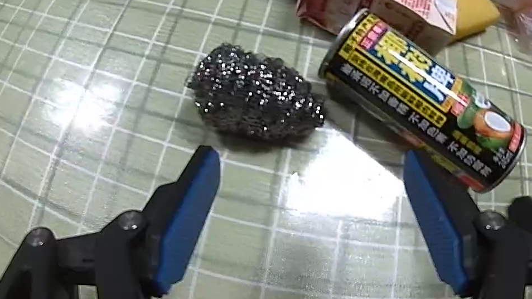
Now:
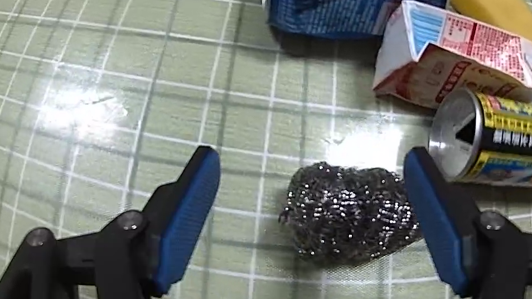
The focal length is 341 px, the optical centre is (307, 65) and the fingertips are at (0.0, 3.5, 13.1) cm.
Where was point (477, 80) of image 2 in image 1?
[386, 16]
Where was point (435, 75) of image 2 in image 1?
[346, 5]
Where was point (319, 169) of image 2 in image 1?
[225, 48]
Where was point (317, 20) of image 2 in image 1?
out of view
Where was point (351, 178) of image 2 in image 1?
[252, 61]
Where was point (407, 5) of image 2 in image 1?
out of view
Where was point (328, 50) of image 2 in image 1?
out of view
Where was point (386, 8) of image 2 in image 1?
out of view
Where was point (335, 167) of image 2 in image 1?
[240, 51]
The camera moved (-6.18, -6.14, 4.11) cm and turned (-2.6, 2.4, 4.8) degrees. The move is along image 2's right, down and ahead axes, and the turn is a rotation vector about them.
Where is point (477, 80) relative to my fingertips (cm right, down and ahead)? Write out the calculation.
In image 1: (386, 16)
Lens distortion: too large to triangulate
Depth ≈ 18.4 cm
Right of the camera ≈ 10.1 cm
Down from the camera ≈ 0.9 cm
Offset = (right, down, depth) - fingertips = (10.1, 0.9, 18.4) - (0.0, 3.5, 13.1) = (10.1, -2.6, 5.3) cm
Between the fingers? no
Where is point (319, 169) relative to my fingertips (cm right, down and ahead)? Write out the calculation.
In image 1: (225, 48)
Lens distortion: small
Corrected for the turn = (225, 48) rotated by (2.6, -2.4, -4.8) degrees = (208, 40)
Parallax in y = 40 - 169 = -129 px
Pixels from centre = 40 - 65 = -25 px
Depth = (focal length · move down - pixels from centre · move ahead) / parallax = (341 · (-6.14) - (-25) · 4.11) / (-129) = (-2093.74 - (-102.75)) / (-129) = -1990.99 / (-129) = 15.4 cm
Right of the camera ≈ 0.6 cm
Down from the camera ≈ 4.9 cm
Offset = (right, down, depth) - fingertips = (0.6, 4.9, 15.4) - (0.0, 3.5, 13.1) = (0.6, 1.4, 2.3) cm
Between the fingers? no
